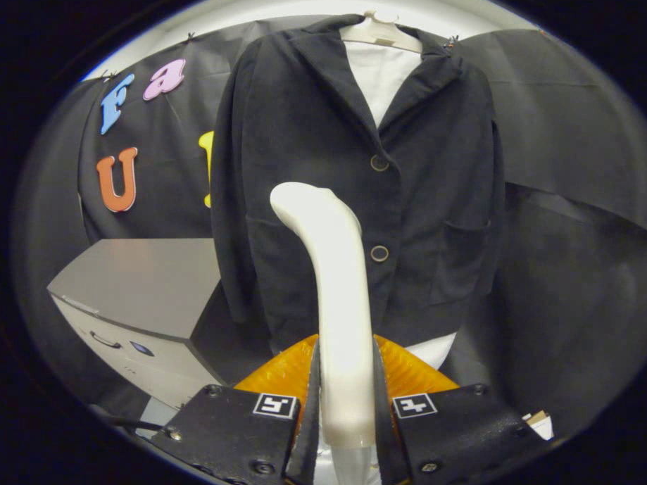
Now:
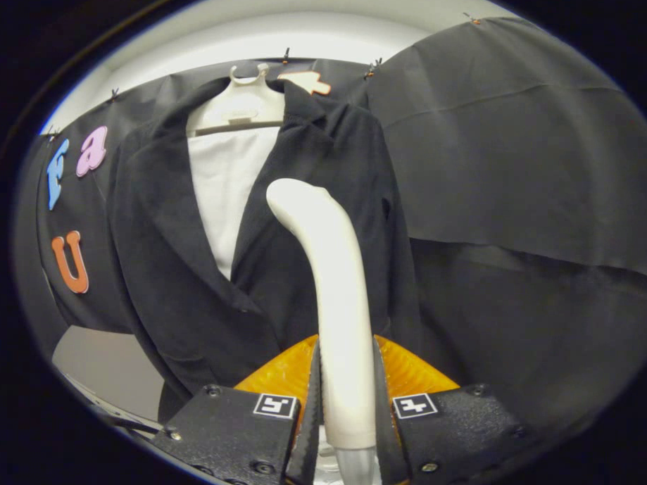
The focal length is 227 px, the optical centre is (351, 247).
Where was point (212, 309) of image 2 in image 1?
[346, 166]
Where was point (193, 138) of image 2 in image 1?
[346, 41]
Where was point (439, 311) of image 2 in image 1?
[501, 255]
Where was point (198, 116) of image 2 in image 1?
[345, 31]
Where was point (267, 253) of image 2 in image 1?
[411, 129]
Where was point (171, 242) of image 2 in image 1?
[336, 92]
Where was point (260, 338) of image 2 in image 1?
[384, 207]
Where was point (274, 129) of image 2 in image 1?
[416, 54]
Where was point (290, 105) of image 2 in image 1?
[425, 43]
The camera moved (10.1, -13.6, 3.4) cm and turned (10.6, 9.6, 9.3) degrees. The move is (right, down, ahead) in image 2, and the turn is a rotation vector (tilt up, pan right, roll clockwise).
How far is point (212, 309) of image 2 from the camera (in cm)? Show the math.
Same point in image 1: (346, 166)
Lens distortion: too large to triangulate
Depth by eye ~ 21.6 cm
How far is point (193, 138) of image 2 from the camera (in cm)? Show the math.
Same point in image 1: (346, 41)
Lens distortion: too large to triangulate
Depth by eye ~ 19.1 cm
